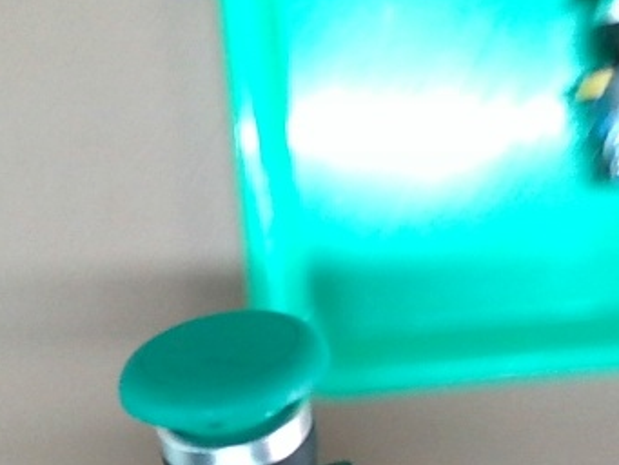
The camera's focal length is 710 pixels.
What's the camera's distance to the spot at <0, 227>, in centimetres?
29.6 cm
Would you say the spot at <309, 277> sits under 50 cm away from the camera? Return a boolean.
True
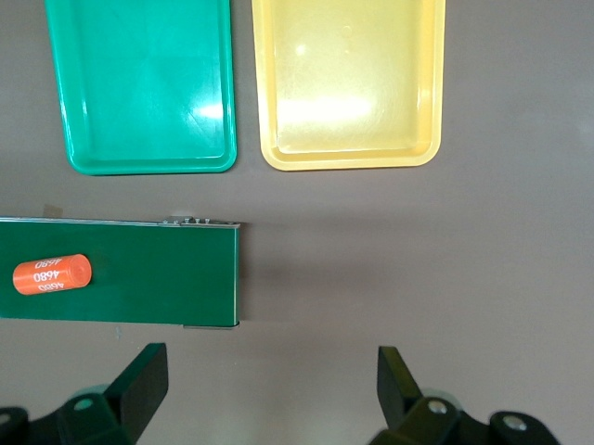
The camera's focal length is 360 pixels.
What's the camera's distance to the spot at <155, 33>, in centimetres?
52.0 cm
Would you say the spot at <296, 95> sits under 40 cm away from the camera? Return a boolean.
False
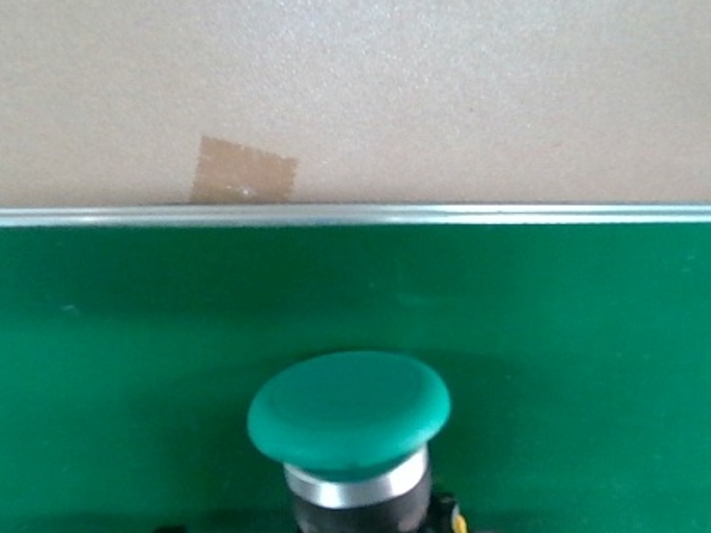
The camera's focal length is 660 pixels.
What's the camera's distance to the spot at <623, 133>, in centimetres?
20.0 cm
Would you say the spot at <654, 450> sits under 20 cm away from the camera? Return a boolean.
True
